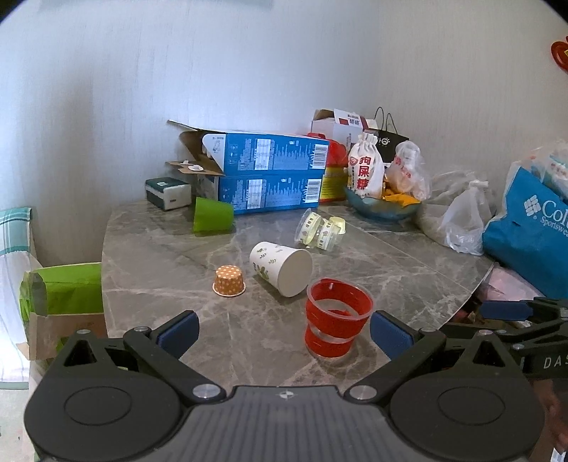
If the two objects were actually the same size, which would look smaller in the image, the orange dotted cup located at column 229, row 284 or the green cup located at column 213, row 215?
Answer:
the green cup
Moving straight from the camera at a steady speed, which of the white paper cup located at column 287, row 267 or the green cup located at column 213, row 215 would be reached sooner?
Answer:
the white paper cup
